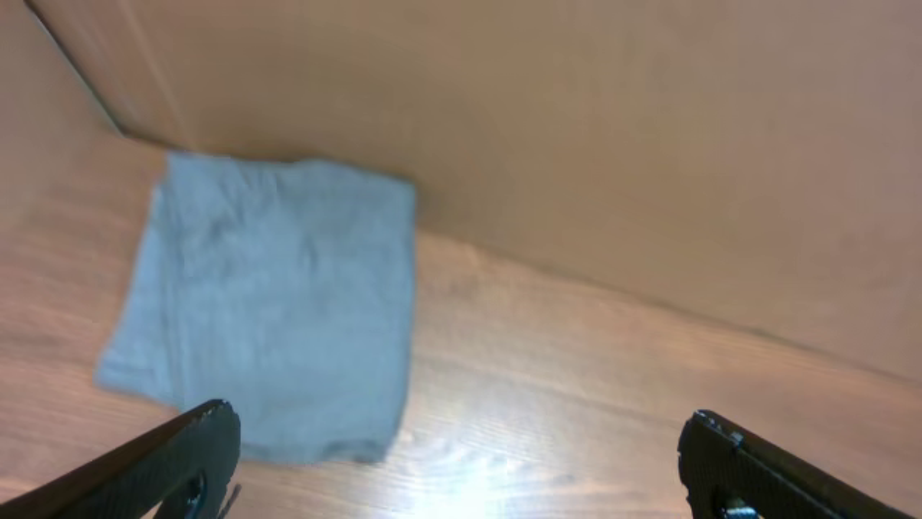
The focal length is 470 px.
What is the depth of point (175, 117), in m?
0.528
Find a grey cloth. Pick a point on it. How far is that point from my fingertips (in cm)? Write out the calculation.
Where the fingertips would meet: at (458, 426), depth ≈ 9.5 cm
Grey cloth: at (267, 323), depth ≈ 45.3 cm
Forward = object depth - fingertip depth = 45.3 - 9.5 = 35.8 cm
Right of the fingertips ≈ -18.9 cm
Down from the fingertips ≈ 2.7 cm
Distance = √(forward² + right² + down²) = √(35.8² + (-18.9)² + 2.7²) = 40.6 cm
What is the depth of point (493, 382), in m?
0.553
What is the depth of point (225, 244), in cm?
46.7
